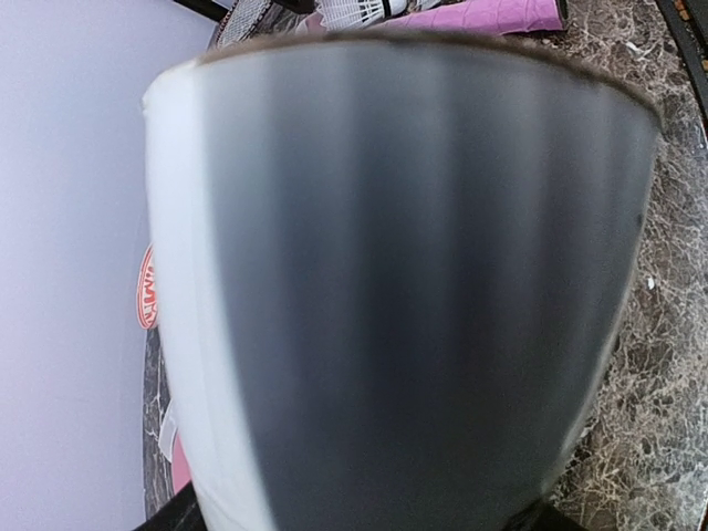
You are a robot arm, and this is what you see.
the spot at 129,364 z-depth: 58.2 centimeters
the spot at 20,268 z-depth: 45.6 centimeters
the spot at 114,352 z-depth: 56.5 centimeters
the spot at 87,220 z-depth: 54.5 centimeters
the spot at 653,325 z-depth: 13.0 centimeters
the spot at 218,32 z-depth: 65.0 centimeters
